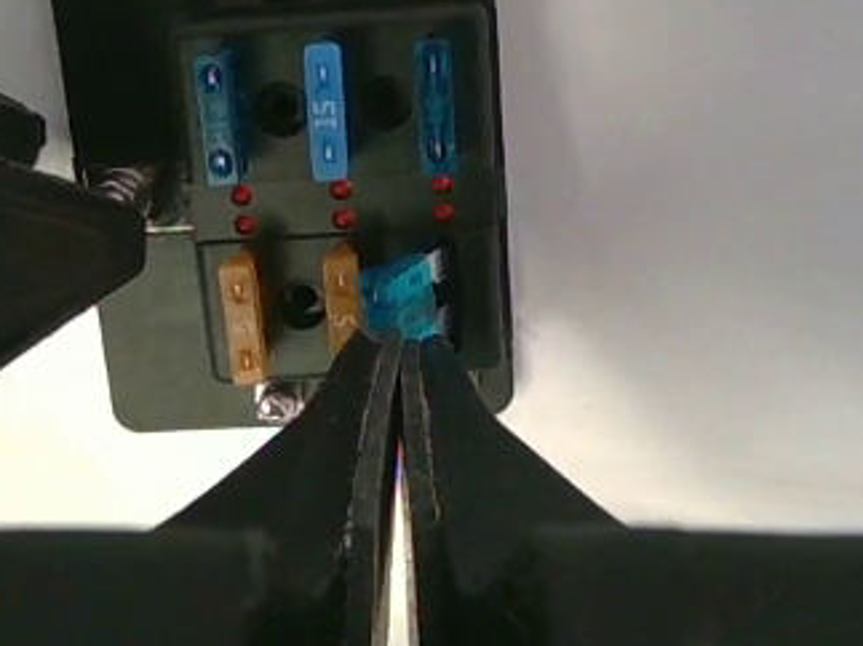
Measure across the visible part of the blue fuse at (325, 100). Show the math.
Physical size ~ 2.1 cm
Edge pixels: (323, 43), (330, 179)
Apparent size = sqrt((330 - 323)**2 + (179 - 43)**2) = 136 px
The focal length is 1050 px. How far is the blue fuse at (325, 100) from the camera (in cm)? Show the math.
Distance = focal length * physical size / apparent size = 1050 * 2.1 / 136 = 16.2 cm
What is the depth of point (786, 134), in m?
0.173
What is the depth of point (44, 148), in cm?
17.9
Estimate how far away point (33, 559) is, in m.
0.033
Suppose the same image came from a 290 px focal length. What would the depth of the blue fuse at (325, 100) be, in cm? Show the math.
Distance = focal length * physical size / apparent size = 290 * 2.1 / 136 = 4.5 cm
